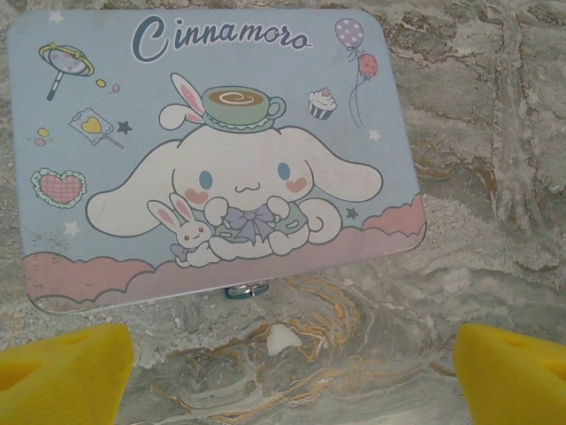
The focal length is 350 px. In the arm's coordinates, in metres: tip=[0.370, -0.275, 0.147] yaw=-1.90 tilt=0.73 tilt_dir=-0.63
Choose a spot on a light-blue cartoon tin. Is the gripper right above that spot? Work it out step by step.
Light-blue cartoon tin: pixel (204, 150)
Spot straight below the gripper: (235, 314)
Error right in the image ≈ -0.024 m
Error up in the image ≈ 0.074 m
Image right, in the arm's axes = (cos(yaw), sin(yaw)) = (cos(-1.90), sin(-1.90)) = (-0.323, -0.946)
Image up, in the arm's axes = (-sin(yaw), cos(yaw)) = (0.946, -0.323)
Move = error right × image right + error up × image up = -0.024 × (-0.323, -0.946) + 0.074 × (0.946, -0.323) = (0.078, -0.001) m
New position = tip + move = (0.370, -0.275) + (0.078, -0.001) = (0.448, -0.276) m
Distance to move = √(0.078² + (-0.001)²) = 0.078 m
Lined up (within 0.02 m)? 0.078 ≥ 0.02, so no
